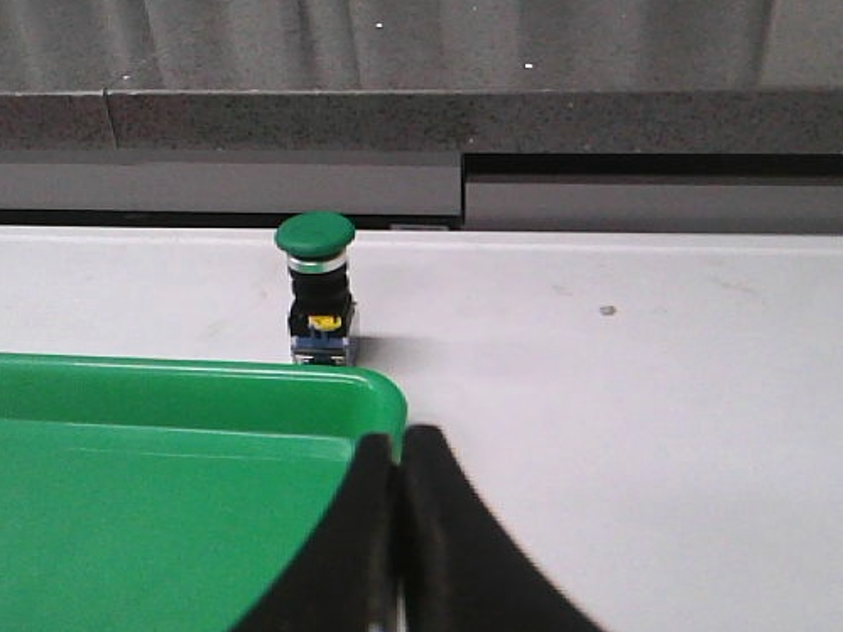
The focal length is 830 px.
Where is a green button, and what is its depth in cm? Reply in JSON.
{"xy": [313, 235], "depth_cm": 39.1}
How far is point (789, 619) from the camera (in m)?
0.291
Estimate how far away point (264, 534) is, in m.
0.333
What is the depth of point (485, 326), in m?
0.455
